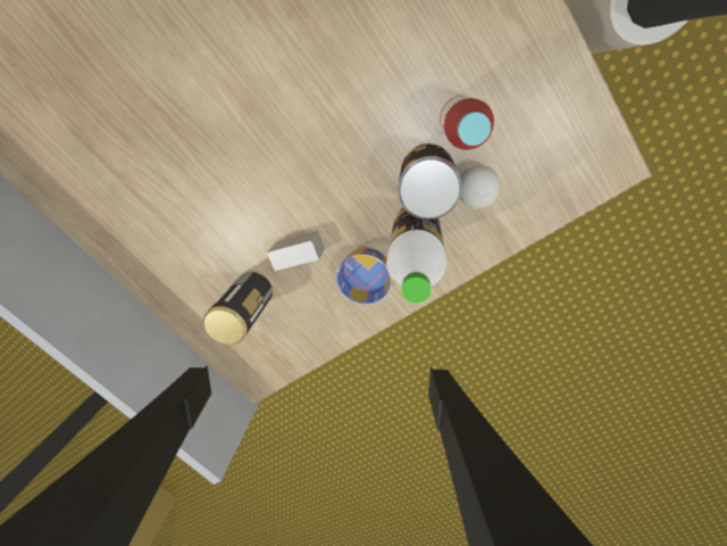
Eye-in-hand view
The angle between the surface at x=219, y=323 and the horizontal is 0 degrees.
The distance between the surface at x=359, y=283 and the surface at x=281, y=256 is 13.6 centimeters.
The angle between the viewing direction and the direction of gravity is 28 degrees.
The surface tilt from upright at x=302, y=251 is 90 degrees.
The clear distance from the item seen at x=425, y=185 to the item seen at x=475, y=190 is 0.5 centimeters.
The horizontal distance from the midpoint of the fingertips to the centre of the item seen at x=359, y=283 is 14.9 centimeters.
